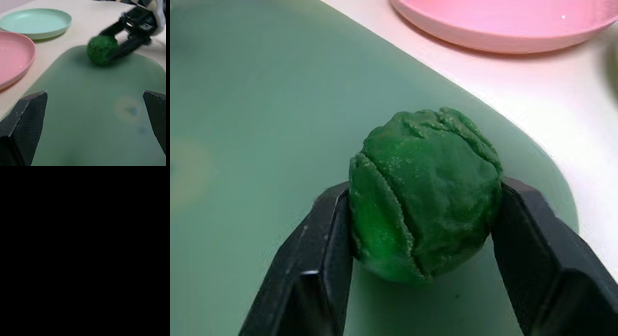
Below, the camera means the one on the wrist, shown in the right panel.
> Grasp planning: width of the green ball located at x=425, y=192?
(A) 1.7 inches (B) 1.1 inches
(A)
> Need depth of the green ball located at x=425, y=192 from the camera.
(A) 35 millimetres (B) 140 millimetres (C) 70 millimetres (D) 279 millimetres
(C)
